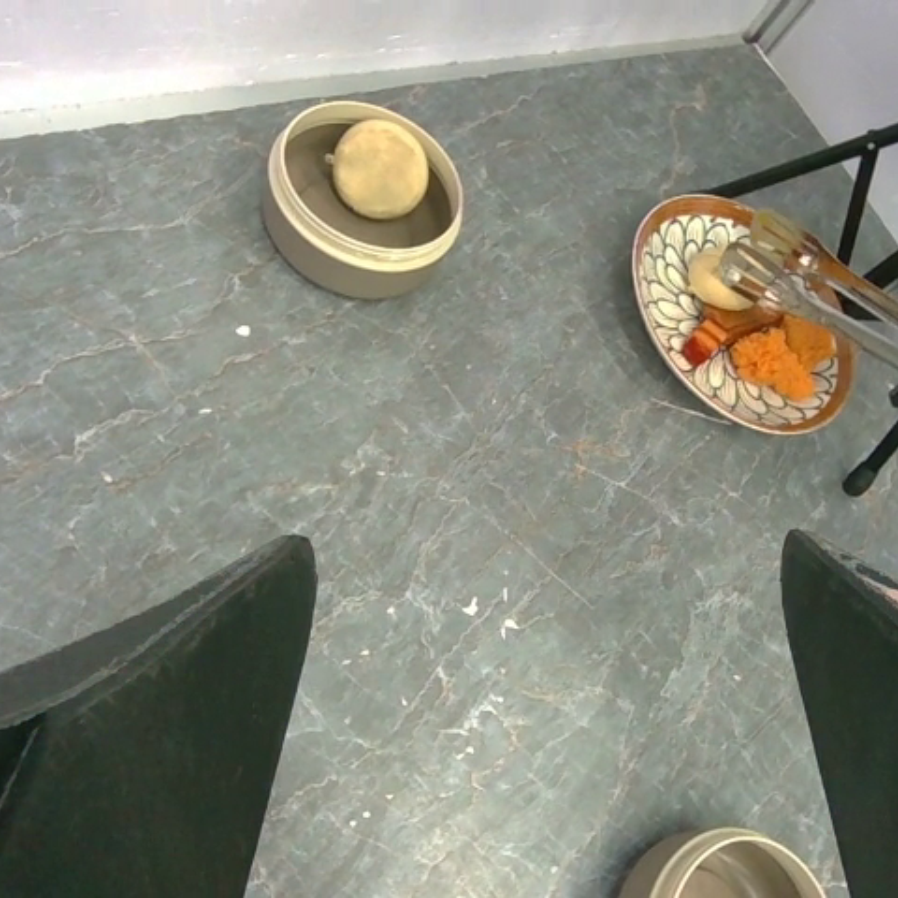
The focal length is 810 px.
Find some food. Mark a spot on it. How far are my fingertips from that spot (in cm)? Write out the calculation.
Where the fingertips would meet: at (544, 552), depth ≈ 14.9 cm
Food: at (380, 158), depth ≈ 48.7 cm
Forward = object depth − fingertip depth = 48.7 − 14.9 = 33.8 cm
Right of the fingertips ≈ -10.4 cm
Down from the fingertips ≈ -19.6 cm
Distance = √(forward² + right² + down²) = √(33.8² + (-10.4)² + (-19.6)²) = 40.4 cm
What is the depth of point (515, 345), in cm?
54.2
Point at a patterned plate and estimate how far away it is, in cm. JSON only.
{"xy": [693, 223], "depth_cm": 63.8}
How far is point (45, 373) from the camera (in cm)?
40.1
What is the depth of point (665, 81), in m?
0.739
